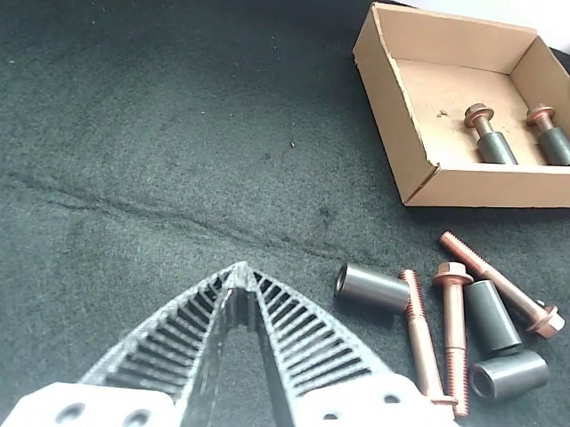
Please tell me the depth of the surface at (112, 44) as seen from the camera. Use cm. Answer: 25.8 cm
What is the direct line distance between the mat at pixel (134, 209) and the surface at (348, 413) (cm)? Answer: 15.9 cm
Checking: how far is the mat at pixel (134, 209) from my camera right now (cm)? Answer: 20.2 cm
